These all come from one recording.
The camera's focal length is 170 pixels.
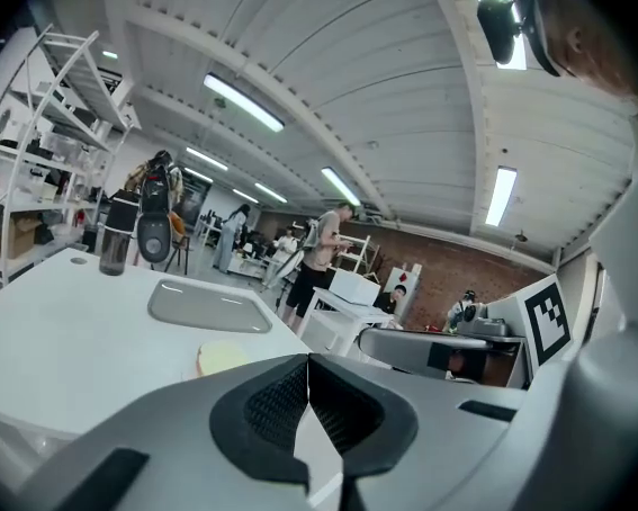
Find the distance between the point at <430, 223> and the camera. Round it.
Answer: approximately 3.8 m
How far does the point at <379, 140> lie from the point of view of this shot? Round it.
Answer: approximately 2.2 m
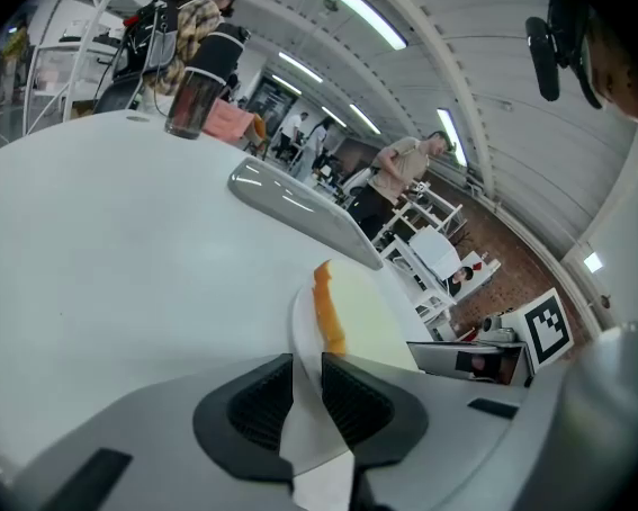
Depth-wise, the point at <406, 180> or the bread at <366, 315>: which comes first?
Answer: the bread at <366, 315>
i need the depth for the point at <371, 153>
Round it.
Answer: approximately 4.9 m
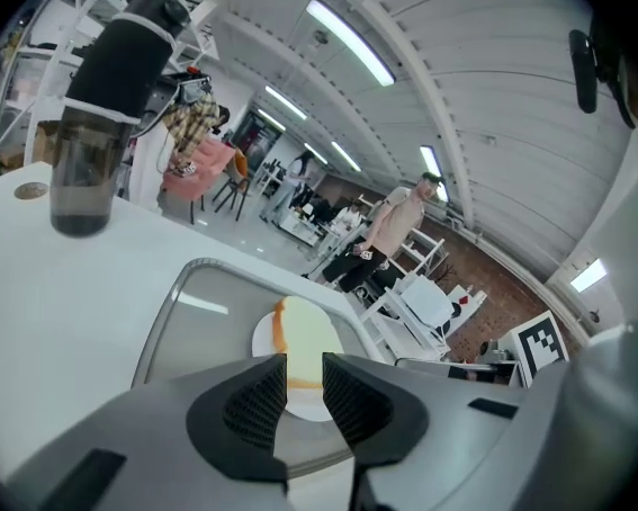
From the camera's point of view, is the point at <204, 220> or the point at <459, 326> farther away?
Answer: the point at <459, 326>
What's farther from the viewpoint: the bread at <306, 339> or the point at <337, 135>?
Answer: the point at <337, 135>
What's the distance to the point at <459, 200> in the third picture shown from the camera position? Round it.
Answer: approximately 2.8 m
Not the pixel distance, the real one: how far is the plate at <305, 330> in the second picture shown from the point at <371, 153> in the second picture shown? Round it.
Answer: approximately 6.1 m
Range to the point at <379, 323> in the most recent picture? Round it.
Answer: approximately 1.3 m
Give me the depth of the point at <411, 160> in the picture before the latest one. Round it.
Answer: approximately 1.4 m
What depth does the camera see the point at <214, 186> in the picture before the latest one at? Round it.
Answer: approximately 0.2 m
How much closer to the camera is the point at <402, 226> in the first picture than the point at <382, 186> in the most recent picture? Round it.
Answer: 1.2 m
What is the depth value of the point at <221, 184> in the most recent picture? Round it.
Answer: approximately 3.1 m
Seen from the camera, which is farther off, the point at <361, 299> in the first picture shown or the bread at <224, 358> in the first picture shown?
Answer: the point at <361, 299> in the first picture shown
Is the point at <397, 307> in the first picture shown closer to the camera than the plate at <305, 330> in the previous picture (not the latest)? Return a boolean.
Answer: false
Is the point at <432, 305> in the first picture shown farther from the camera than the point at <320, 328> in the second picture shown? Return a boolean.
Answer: true
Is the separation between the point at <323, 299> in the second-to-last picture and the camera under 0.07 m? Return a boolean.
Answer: false
